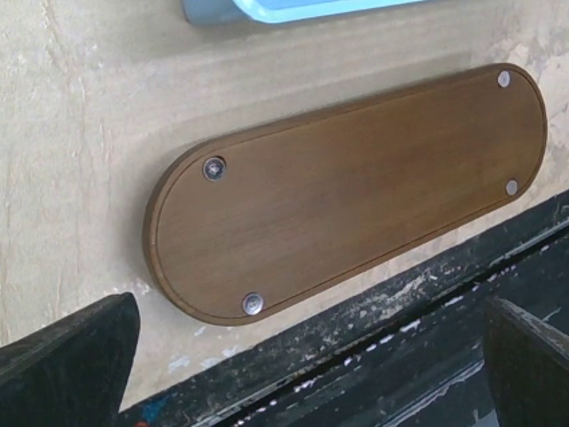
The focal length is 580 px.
How far are the fingers' ends from the tray at <351, 189>? No need to be exact.
Answer: Approx. 20 cm
